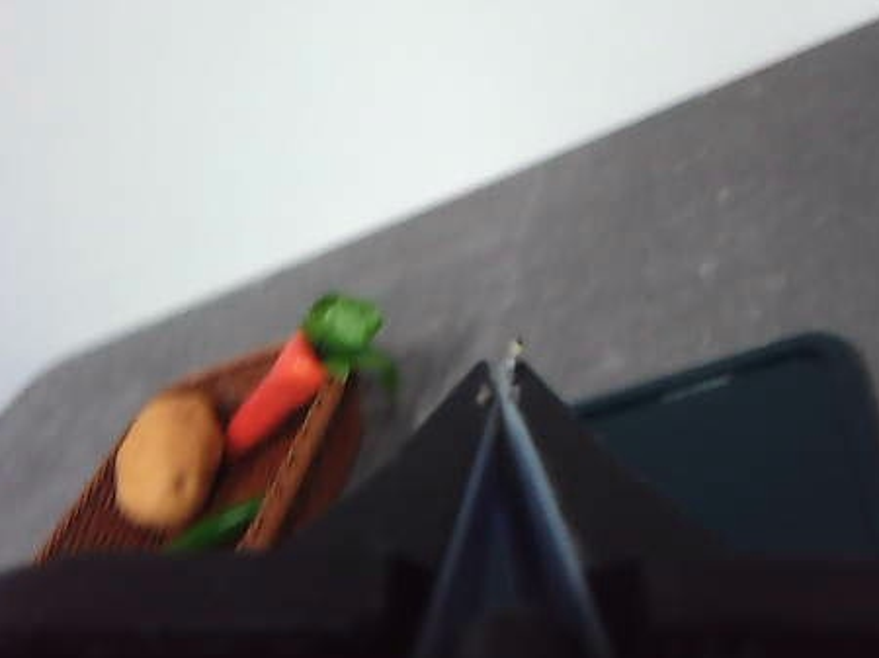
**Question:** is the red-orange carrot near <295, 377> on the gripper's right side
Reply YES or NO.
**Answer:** NO

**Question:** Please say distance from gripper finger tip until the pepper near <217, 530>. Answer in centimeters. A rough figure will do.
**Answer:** Roughly 45 centimeters.

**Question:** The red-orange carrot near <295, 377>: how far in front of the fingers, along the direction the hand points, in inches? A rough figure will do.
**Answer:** It's 14 inches.

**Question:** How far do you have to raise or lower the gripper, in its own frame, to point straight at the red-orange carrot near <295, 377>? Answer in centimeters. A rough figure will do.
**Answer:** The gripper should go 22 centimeters down.

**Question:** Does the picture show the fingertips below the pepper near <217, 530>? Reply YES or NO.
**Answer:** NO.

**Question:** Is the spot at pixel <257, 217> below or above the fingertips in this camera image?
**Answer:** The spot at pixel <257, 217> appears above the fingertips in the camera image.

